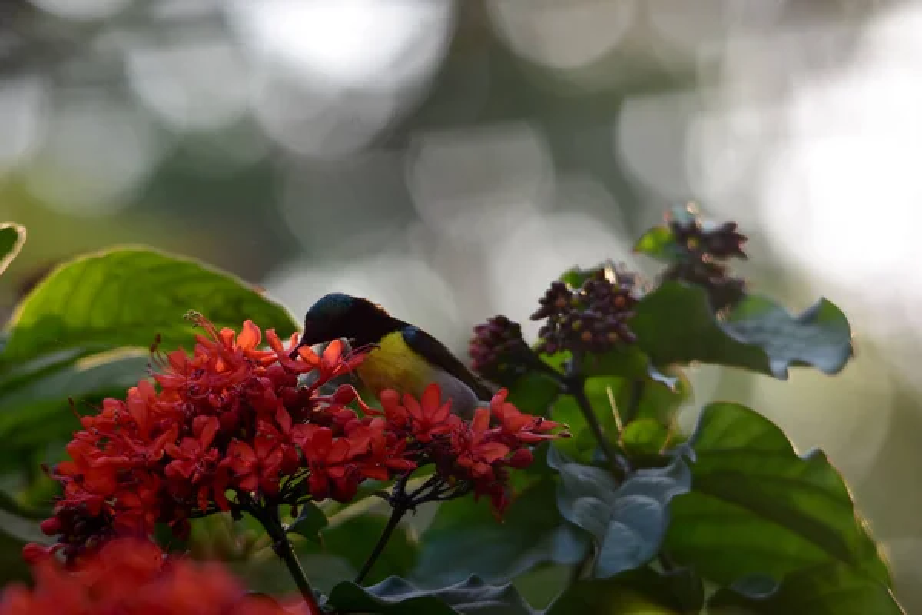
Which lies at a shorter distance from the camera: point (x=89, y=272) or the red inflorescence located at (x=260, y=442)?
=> The nearer one is the red inflorescence located at (x=260, y=442).
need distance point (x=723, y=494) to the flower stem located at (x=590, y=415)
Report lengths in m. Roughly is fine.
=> Estimated: 0.06 metres.
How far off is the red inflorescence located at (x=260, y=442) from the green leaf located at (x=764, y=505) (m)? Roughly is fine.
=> About 0.23 metres, straight-line.
